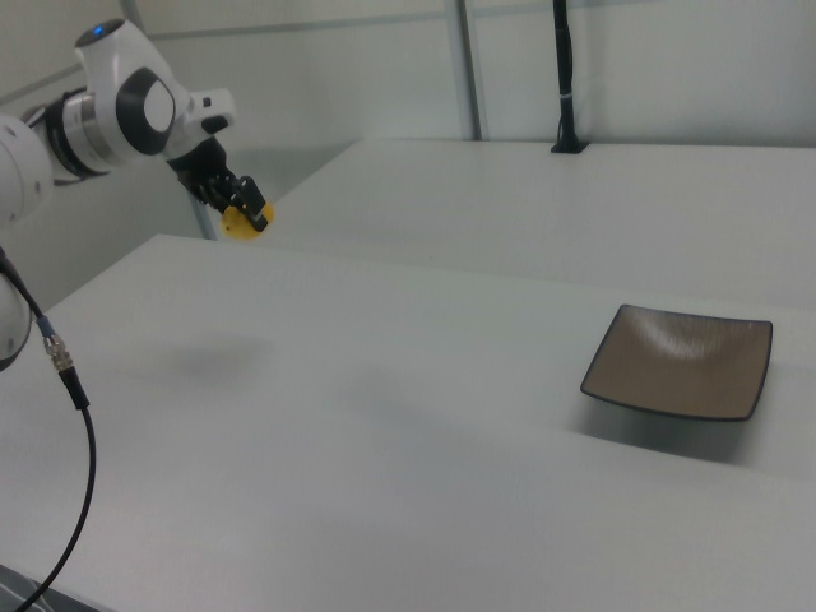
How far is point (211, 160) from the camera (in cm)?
106.2
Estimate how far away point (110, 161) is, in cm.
92.0
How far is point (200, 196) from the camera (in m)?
1.169
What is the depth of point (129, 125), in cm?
88.9
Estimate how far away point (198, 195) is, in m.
1.167
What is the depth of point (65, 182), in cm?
96.2
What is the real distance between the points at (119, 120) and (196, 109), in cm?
15.2
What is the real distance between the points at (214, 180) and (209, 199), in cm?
5.7
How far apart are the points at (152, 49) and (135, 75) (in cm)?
6.4
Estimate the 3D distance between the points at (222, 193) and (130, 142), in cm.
22.0
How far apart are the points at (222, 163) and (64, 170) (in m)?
0.218
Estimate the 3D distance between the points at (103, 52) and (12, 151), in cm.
27.1
